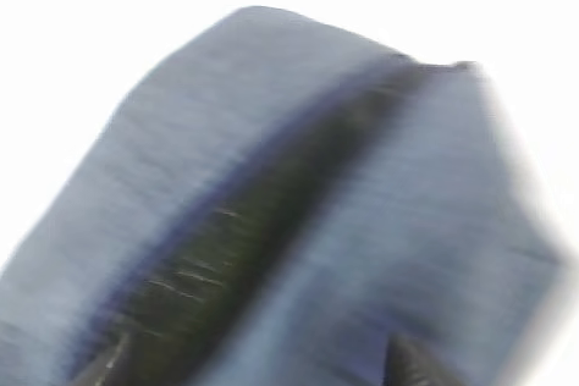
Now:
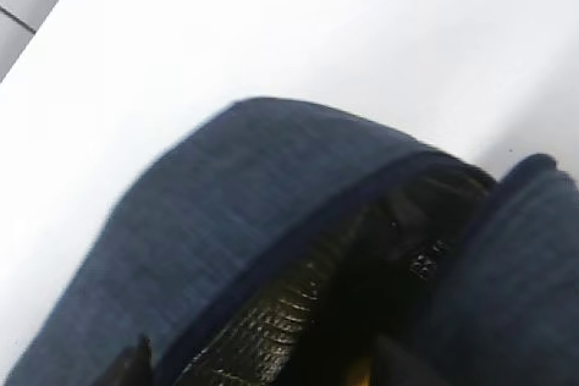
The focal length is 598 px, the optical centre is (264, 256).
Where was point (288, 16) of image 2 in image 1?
out of view
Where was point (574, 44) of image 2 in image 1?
out of view
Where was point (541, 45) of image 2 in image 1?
out of view
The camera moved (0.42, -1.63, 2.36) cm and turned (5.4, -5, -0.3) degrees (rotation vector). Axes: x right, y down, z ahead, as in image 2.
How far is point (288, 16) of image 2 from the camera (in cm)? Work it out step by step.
In image 1: out of view, so can't triangulate
Depth by eye: about 40.8 cm
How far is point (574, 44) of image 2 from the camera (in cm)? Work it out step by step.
In image 1: out of view, so can't triangulate
Depth by eye: about 30.2 cm
